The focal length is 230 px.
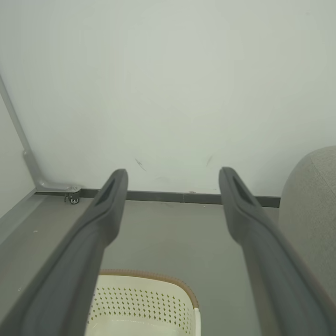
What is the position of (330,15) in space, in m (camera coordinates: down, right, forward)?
(-0.366, 0.388, 0.576)

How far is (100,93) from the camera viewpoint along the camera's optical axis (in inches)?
32.17

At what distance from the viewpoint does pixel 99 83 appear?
2.626 ft

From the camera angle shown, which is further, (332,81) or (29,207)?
(29,207)

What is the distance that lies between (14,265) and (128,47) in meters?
0.817

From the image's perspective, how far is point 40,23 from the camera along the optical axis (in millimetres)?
745

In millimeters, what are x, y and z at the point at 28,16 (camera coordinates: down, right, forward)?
(-481, -443, 742)

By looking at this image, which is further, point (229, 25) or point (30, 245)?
point (30, 245)

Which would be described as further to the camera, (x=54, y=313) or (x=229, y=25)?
(x=229, y=25)

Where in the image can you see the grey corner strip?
(3, 93)

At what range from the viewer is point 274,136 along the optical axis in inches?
29.59

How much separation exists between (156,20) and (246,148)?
471mm

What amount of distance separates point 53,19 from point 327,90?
835 mm

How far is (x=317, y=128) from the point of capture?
0.711 m

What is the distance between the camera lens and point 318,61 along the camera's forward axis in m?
0.628

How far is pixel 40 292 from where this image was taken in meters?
0.057

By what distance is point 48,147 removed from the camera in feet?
3.246

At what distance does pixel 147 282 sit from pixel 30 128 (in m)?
0.810
